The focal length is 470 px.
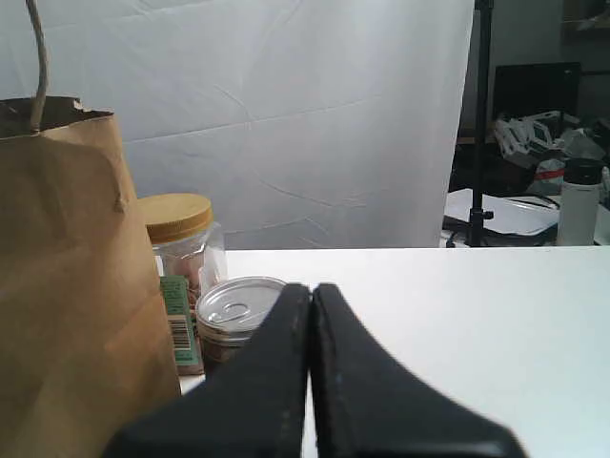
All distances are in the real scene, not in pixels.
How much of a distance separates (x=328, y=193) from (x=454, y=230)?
1.132 ft

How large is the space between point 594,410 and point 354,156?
2.393 ft

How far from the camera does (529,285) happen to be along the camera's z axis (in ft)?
1.922

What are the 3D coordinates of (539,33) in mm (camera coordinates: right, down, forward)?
(1474, -1102, 2966)

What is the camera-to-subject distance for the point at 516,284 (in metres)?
0.590

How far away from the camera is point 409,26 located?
945 mm

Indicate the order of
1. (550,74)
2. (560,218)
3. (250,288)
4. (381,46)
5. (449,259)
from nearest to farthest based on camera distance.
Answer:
(250,288), (449,259), (381,46), (560,218), (550,74)

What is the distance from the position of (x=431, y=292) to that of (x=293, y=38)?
62.3 cm

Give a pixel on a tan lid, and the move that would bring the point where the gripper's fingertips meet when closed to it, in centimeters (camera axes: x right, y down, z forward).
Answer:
(177, 217), offset (-11.8, -2.7, 31.4)

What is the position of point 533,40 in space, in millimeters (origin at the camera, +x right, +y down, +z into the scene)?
(1439, -1065, 2980)

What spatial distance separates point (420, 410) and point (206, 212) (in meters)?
0.406

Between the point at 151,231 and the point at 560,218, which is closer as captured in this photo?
the point at 151,231

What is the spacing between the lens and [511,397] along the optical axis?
41.1 cm

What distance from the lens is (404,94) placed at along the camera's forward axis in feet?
3.264

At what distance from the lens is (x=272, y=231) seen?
111.6 centimetres

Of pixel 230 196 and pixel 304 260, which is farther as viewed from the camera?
pixel 230 196

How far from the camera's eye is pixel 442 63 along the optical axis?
37.93 inches

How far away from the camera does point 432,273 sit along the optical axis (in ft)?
2.066
